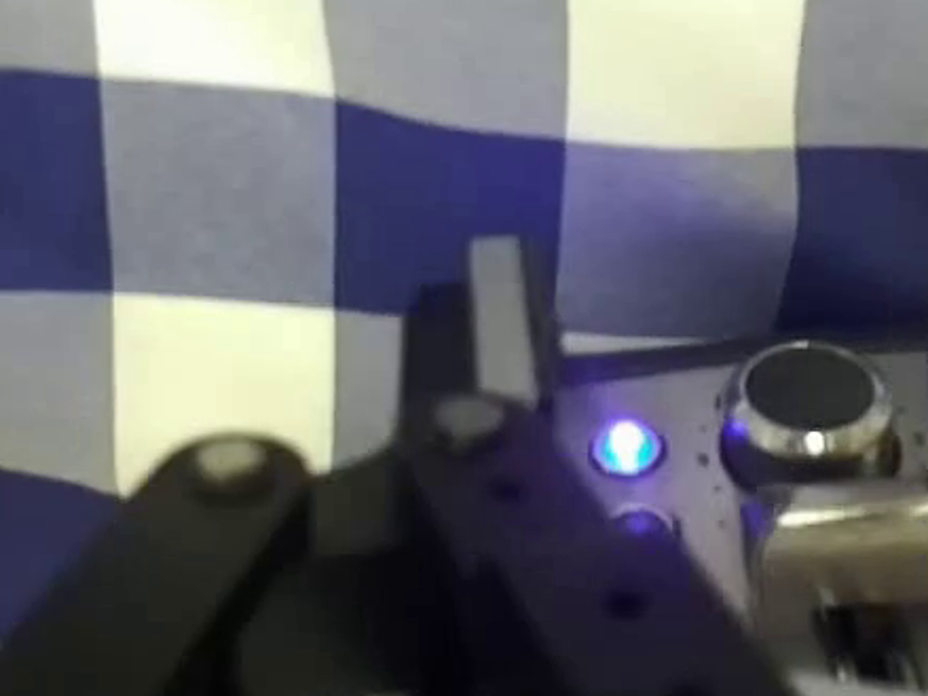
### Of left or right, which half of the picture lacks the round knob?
Left

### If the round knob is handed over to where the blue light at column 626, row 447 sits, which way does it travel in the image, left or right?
Left

